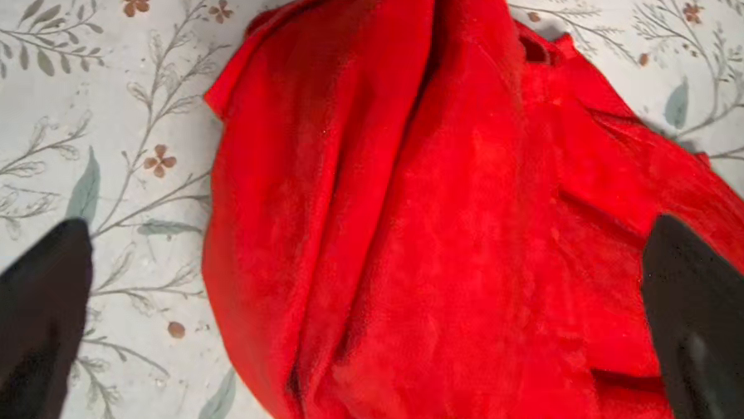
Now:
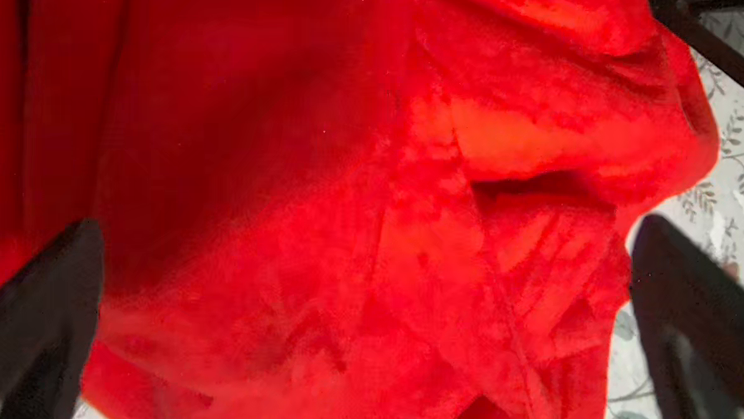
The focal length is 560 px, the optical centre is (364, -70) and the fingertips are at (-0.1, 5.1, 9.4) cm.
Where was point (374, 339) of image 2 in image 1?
out of view
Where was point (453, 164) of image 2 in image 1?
[576, 344]
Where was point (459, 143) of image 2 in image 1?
[581, 328]
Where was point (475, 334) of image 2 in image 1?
out of view
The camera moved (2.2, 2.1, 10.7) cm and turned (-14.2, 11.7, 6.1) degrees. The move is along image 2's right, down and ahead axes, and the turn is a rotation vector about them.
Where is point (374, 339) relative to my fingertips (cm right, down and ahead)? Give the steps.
Same point in image 1: out of view, so can't triangulate
Estimated depth ≈ 18.8 cm
Right of the camera ≈ 0.3 cm
Down from the camera ≈ 12.8 cm
From the fingertips = (right, down, depth) − fingertips = (0.3, 12.8, 18.8) − (-0.1, 5.1, 9.4) = (0.4, 7.7, 9.4) cm
If I closed now, would that point be between the fingertips? no
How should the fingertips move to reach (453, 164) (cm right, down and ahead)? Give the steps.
Same point in image 1: (576, 344)
Lens distortion: small, but non-square pixels can throw off triangulation
Estimated depth ≈ 19.5 cm
Right of the camera ≈ 3.1 cm
Down from the camera ≈ 7.6 cm
From the fingertips = (right, down, depth) − fingertips = (3.1, 7.6, 19.5) − (-0.1, 5.1, 9.4) = (3.2, 2.5, 10.1) cm
If I closed now, would that point be between the fingertips? no
